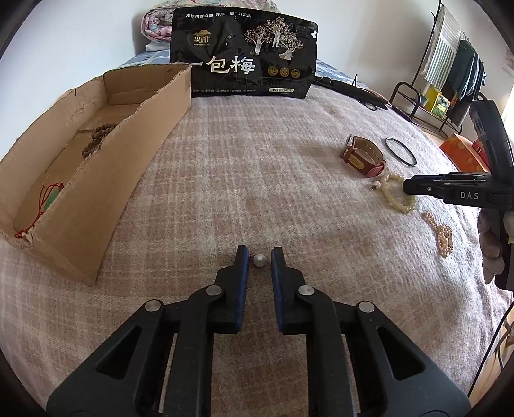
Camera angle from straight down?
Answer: 37°
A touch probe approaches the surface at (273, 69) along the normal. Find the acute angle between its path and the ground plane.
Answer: 18°
